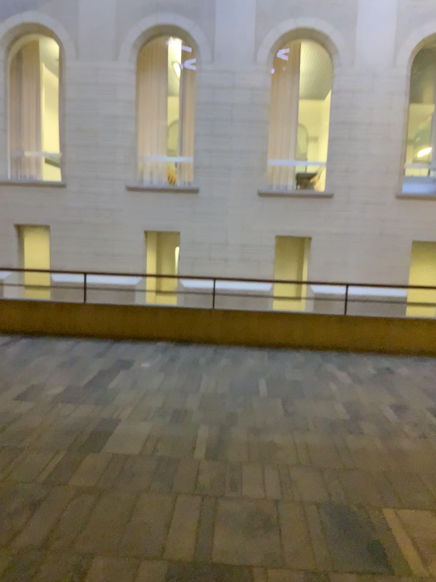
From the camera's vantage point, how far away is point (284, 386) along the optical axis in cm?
489

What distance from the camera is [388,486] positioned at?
303 centimetres

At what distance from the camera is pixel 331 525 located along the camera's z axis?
259 centimetres

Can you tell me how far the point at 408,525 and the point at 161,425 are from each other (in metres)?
1.90

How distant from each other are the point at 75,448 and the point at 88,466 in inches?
11.4

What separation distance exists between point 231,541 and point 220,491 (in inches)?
18.7

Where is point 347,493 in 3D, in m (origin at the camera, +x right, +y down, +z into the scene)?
(0.78, 1.25, 2.92)

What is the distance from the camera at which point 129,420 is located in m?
3.87

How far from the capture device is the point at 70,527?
8.16 feet

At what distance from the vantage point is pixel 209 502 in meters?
2.77

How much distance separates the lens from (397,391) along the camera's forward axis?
4.82 m

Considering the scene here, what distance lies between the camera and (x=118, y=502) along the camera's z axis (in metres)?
2.72

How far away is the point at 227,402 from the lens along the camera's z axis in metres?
4.38

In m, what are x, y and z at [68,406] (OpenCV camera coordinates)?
(-1.25, 1.03, 4.09)

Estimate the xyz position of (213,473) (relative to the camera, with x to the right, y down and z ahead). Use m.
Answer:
(-0.02, 1.20, 3.11)
